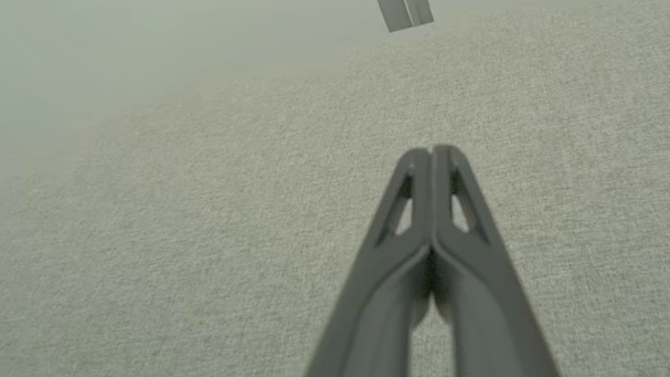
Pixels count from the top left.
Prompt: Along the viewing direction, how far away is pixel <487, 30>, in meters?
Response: Estimated at 0.422 meters.

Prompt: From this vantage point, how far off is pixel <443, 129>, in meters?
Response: 0.326 meters or so.

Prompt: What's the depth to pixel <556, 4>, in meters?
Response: Approximately 0.417 meters.

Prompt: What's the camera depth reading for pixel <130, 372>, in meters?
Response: About 0.291 meters from the camera.

